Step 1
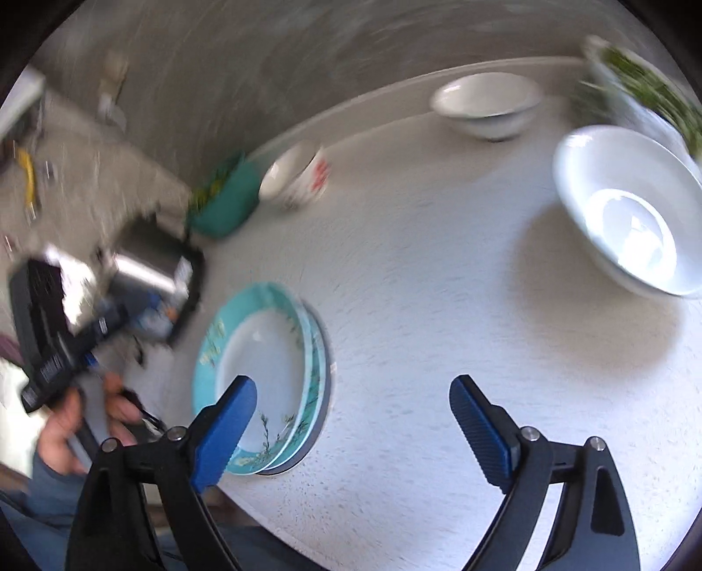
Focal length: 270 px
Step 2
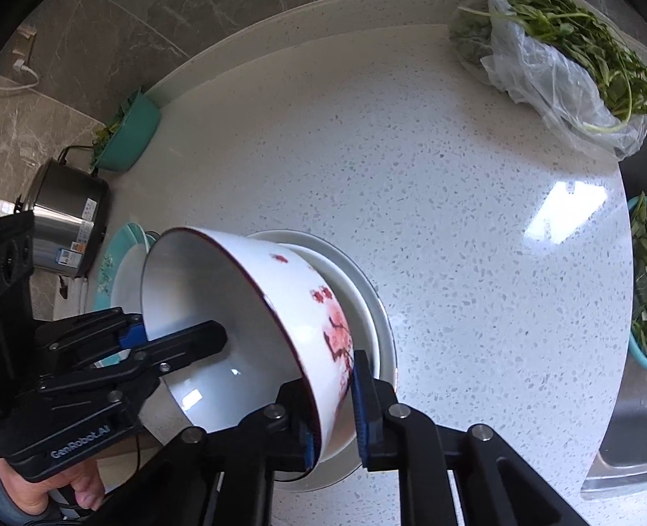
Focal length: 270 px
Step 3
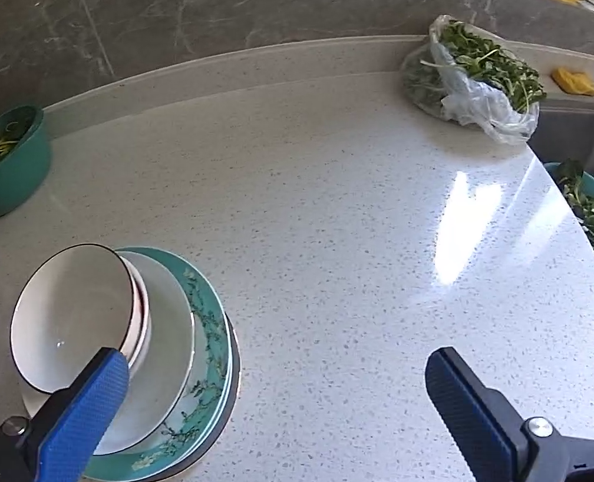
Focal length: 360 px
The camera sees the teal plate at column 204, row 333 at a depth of 308 mm.
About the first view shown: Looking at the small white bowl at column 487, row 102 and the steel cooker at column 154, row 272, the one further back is the steel cooker.
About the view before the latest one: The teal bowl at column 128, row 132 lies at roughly 363 mm from the camera.
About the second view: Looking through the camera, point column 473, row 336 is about 148 mm away.
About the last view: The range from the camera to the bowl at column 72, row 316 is 267 mm.
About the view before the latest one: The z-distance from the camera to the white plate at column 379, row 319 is 118 mm.
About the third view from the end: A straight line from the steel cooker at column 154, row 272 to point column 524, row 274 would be 505 mm long.
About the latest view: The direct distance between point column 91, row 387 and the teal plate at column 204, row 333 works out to 230 mm.
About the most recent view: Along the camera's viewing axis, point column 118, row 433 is 204 mm out.
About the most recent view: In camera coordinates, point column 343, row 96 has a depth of 538 mm.
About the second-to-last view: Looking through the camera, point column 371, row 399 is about 78 mm away.
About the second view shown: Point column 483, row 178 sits 166 mm from the camera.
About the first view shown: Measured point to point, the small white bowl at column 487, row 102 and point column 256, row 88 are 335 mm apart.
